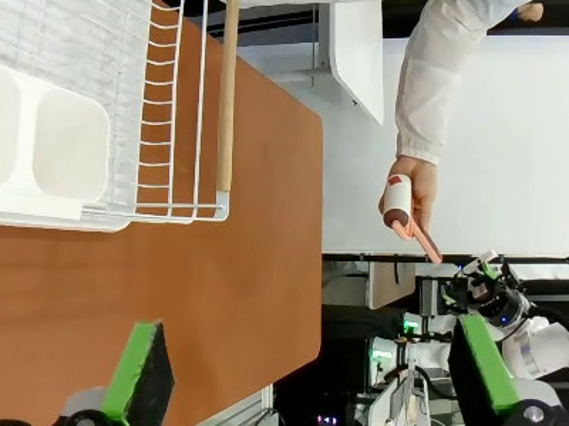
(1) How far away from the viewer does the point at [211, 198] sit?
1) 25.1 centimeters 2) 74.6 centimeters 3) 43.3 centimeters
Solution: 2
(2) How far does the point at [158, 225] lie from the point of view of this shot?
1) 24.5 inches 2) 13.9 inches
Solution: 1
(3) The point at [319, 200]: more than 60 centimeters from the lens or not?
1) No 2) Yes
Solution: 2
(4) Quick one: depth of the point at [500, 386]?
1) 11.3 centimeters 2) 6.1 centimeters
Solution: 1
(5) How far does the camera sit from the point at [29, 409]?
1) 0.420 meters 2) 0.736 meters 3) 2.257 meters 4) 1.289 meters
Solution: 1
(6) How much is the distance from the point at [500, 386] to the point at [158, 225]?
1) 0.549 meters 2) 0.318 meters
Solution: 1
